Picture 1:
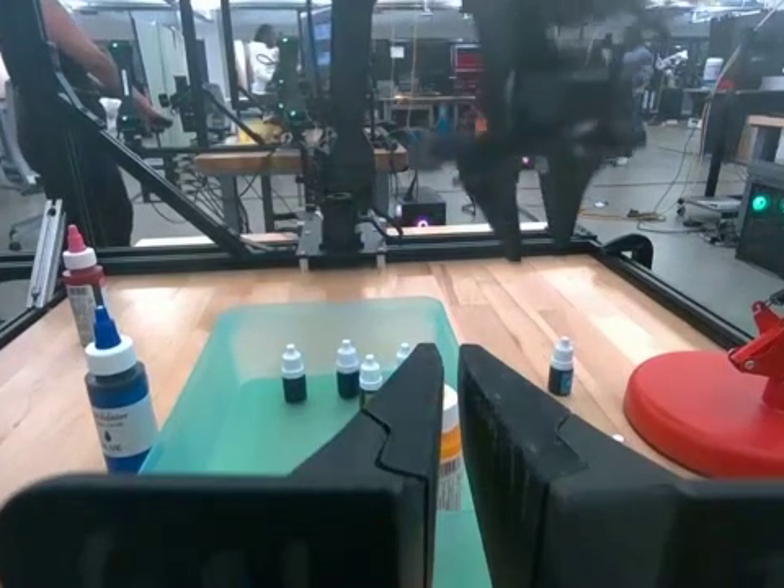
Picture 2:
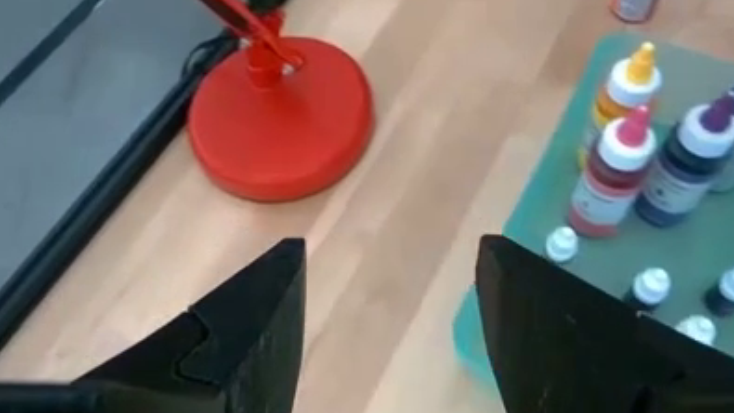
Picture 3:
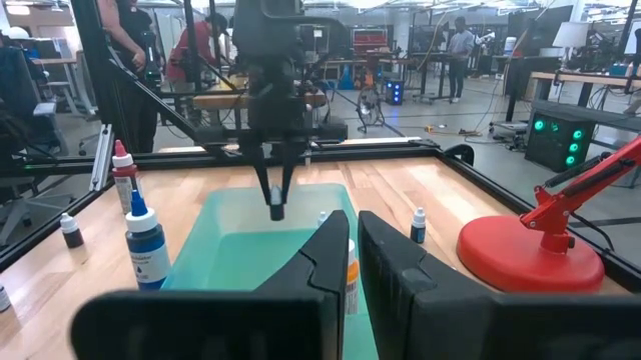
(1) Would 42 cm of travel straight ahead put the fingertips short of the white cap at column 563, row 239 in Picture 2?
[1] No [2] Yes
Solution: [1]
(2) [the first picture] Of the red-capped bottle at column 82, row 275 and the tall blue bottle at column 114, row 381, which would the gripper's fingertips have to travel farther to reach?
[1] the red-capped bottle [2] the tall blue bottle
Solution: [1]
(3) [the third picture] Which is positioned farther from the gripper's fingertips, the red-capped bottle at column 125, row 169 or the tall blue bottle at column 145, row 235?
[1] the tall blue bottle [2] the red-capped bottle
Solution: [2]
